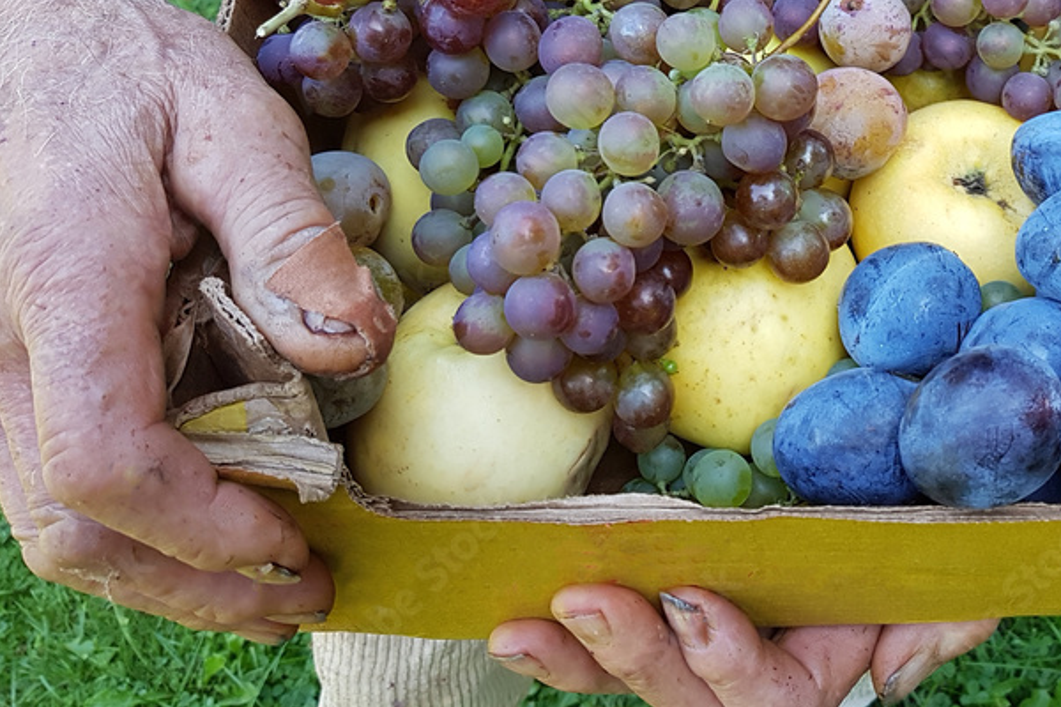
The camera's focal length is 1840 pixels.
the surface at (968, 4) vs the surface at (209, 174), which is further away the surface at (968, 4)
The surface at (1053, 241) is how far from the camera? 50.6 centimeters
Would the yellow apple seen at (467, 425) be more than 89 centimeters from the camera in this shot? no
